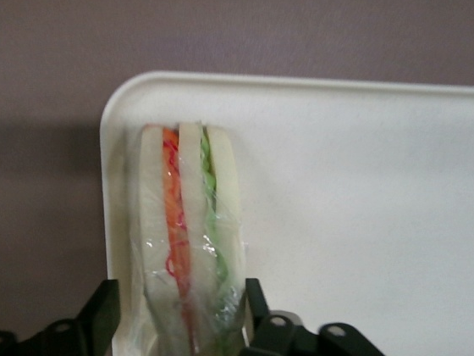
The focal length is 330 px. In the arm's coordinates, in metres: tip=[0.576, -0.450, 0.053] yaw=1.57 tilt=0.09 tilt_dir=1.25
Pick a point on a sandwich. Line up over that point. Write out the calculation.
Sandwich: at (187, 247)
Spot straight below the gripper: (200, 289)
Error right in the image ≈ -0.005 m
Error up in the image ≈ 0.027 m
Image right, in the arm's axes = (cos(yaw), sin(yaw)) = (cos(1.57), sin(1.57)) = (0.001, 1.000)
Image up, in the arm's axes = (-sin(yaw), cos(yaw)) = (-1.000, 0.001)
Move = error right × image right + error up × image up = -0.005 × (0.001, 1.000) + 0.027 × (-1.000, 0.001) = (-0.027, -0.005) m
Goal = tip + move = (0.576, -0.450) + (-0.027, -0.005) = (0.549, -0.455) m
Distance to move = √((-0.027)² + (-0.005)²) = 0.027 m
Lined up before moving (within 0.02 m)? 0.027 ≥ 0.02, so no
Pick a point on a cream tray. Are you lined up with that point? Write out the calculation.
Cream tray: at (358, 197)
Spot straight below the gripper: (200, 289)
Error right in the image ≈ 0.105 m
Error up in the image ≈ 0.032 m
Image right, in the arm's axes = (cos(yaw), sin(yaw)) = (cos(1.57), sin(1.57)) = (0.001, 1.000)
Image up, in the arm's axes = (-sin(yaw), cos(yaw)) = (-1.000, 0.001)
Move = error right × image right + error up × image up = 0.105 × (0.001, 1.000) + 0.032 × (-1.000, 0.001) = (-0.032, 0.105) m
Goal = tip + move = (0.576, -0.450) + (-0.032, 0.105) = (0.544, -0.345) m
Distance to move = √((-0.032)² + 0.105²) = 0.110 m
Lined up (within 0.02 m)? 0.110 ≥ 0.02, so no
